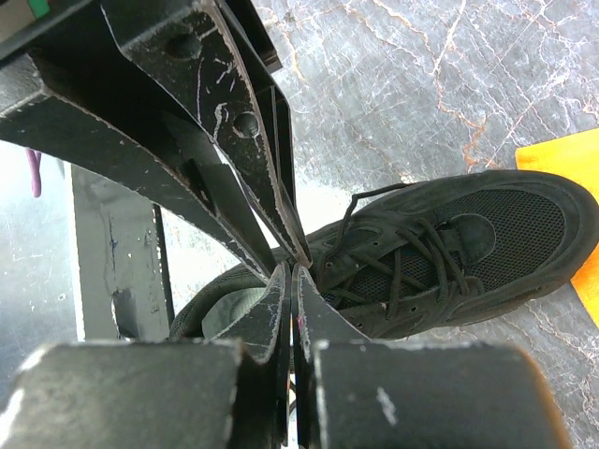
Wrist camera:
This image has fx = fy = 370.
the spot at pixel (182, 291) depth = 36.4 cm
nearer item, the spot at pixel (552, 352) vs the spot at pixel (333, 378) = the spot at pixel (333, 378)
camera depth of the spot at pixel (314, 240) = 23.7 cm
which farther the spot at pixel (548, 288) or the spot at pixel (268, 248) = the spot at pixel (548, 288)
